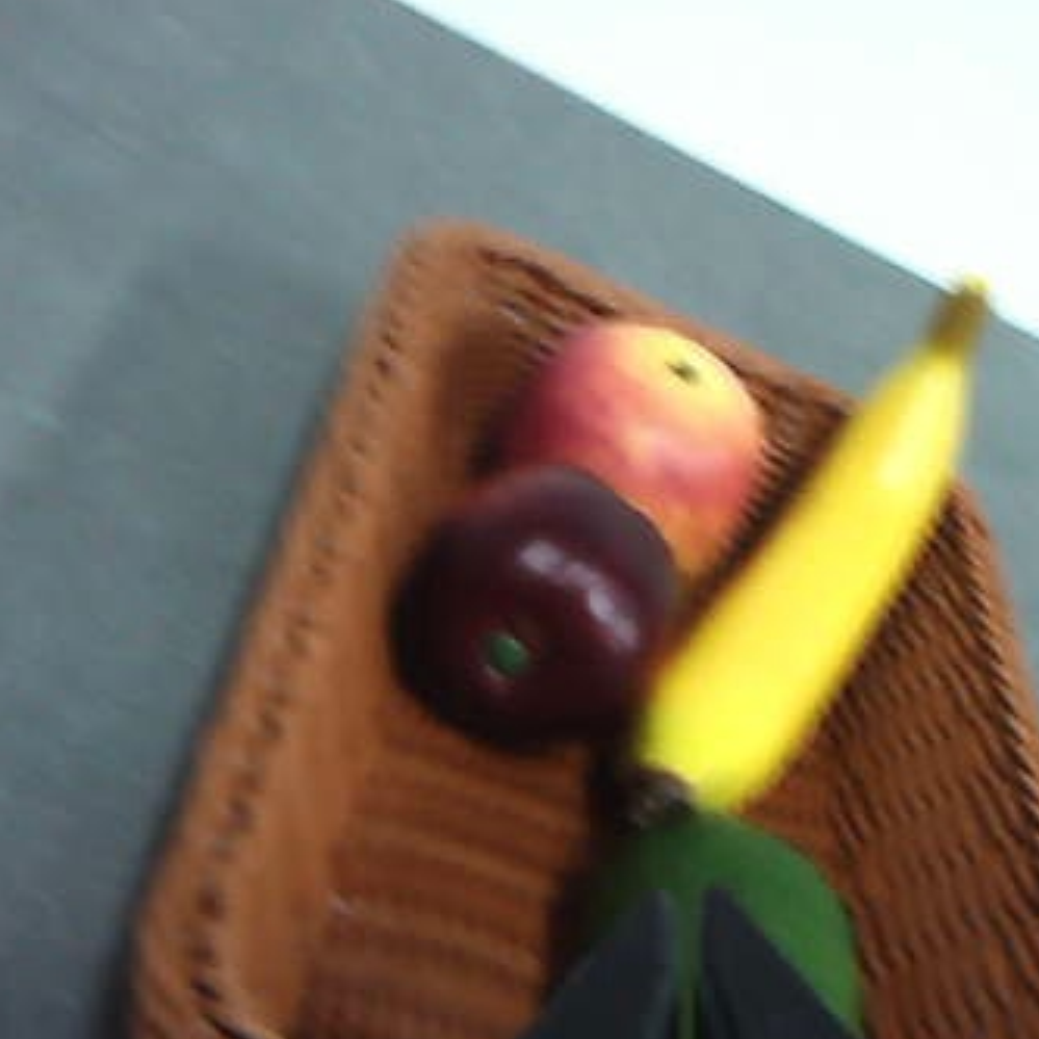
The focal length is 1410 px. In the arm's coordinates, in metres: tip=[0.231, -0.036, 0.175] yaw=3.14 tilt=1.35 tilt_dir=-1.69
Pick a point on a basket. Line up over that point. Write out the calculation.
Basket: at (276, 906)
Spot straight below the gripper: below the picture
Offset right in the picture ≈ -0.022 m
Offset up in the picture ≈ 0.085 m
Picture right, in the arm's axes = (cos(yaw), sin(yaw)) = (cos(3.14), sin(3.14)) = (-1.000, 0.002)
Picture up, in the arm's axes = (-sin(yaw), cos(yaw)) = (-0.002, -1.000)
Move = offset right · picture right + offset up · picture up = -0.022 · (-1.000, 0.002) + 0.085 · (-0.002, -1.000) = (0.022, -0.085) m
New position = tip + move = (0.231, -0.036) + (0.022, -0.085) = (0.253, -0.121) m
Distance to move = √(0.022² + (-0.085)²) = 0.088 m
Lined up to begin with (within 0.02 m)? 0.088 ≥ 0.02, so no
